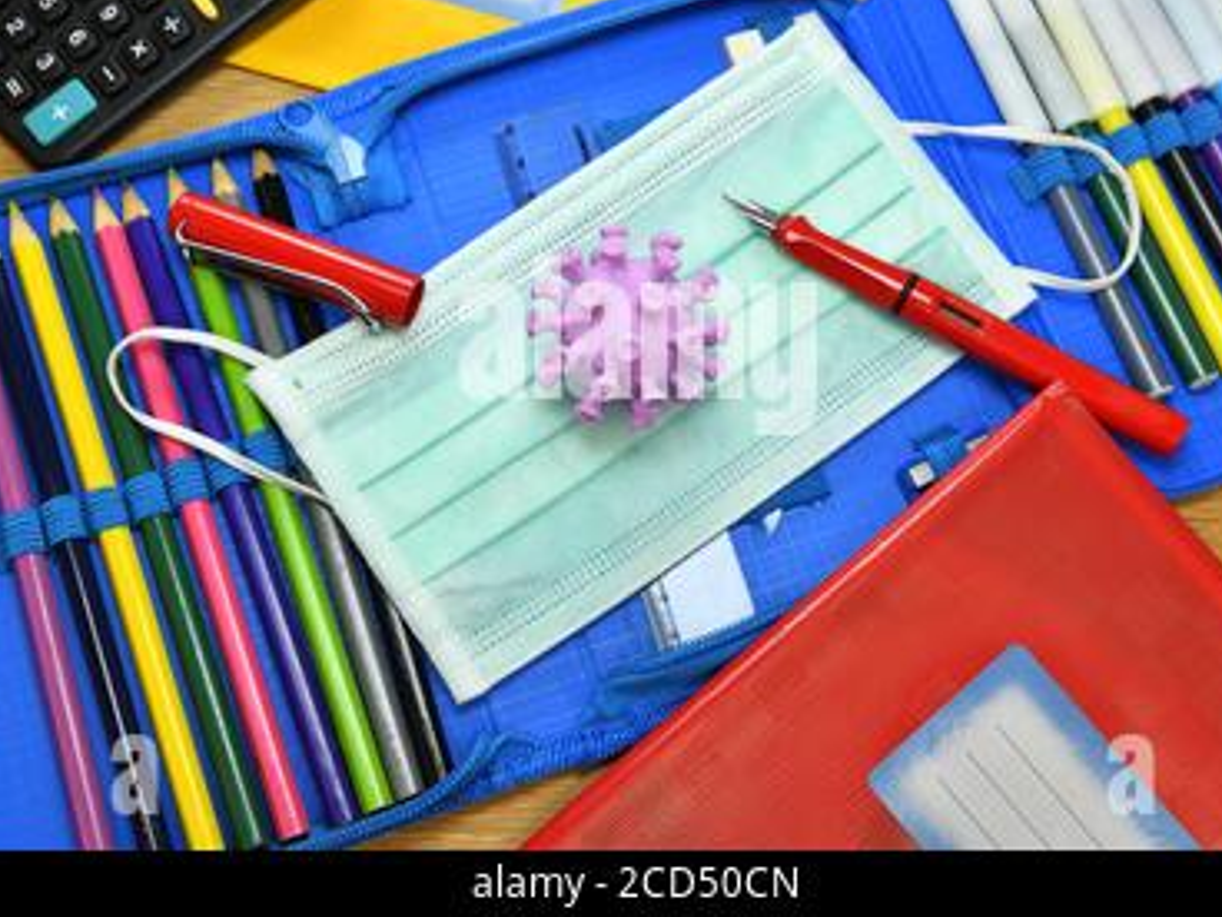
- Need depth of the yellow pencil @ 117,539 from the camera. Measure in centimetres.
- 55.9 centimetres
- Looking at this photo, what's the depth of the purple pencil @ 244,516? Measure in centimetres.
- 56.3 centimetres
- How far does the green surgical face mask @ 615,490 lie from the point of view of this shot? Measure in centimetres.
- 56.9 centimetres
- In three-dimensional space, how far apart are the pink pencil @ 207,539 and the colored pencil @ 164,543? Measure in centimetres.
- 1.1 centimetres
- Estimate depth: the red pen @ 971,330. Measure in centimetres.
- 57.4 centimetres
